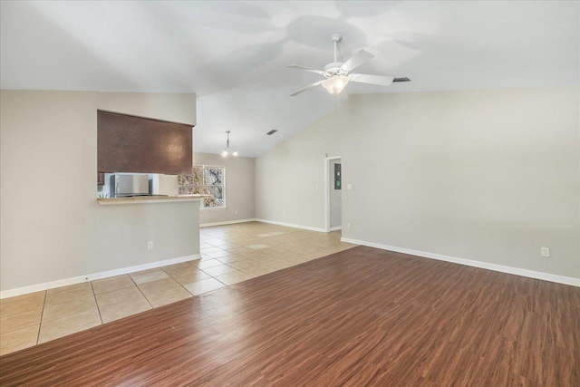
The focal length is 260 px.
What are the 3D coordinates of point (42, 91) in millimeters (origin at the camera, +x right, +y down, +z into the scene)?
(-3233, -1324, 3410)

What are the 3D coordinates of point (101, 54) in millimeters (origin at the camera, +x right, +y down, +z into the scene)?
(-2082, -1535, 2895)

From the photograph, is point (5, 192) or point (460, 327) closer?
point (460, 327)

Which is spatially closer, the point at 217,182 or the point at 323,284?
the point at 323,284

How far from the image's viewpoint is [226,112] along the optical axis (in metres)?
5.94

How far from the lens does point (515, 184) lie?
399cm

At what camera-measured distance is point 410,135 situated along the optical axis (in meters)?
5.07

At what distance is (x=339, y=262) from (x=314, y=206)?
319 centimetres

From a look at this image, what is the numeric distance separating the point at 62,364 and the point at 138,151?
307 centimetres

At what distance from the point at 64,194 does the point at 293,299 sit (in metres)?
3.40

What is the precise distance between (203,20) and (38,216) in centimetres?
327

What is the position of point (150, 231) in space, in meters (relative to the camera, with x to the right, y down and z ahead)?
(-2.29, 0.63, 4.31)

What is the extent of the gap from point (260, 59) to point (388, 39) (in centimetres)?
164

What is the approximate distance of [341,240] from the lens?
20.5ft

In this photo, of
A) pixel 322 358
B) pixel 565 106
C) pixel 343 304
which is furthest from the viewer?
pixel 565 106

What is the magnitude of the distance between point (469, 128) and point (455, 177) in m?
0.84

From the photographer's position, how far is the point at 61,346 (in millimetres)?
2246

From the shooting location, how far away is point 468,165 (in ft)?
14.5

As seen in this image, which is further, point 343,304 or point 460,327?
point 343,304

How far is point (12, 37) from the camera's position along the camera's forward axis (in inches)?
93.7

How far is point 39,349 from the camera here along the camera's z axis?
222cm

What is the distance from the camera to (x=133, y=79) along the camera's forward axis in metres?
3.60

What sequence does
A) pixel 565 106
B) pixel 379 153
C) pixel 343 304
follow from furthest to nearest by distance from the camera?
1. pixel 379 153
2. pixel 565 106
3. pixel 343 304
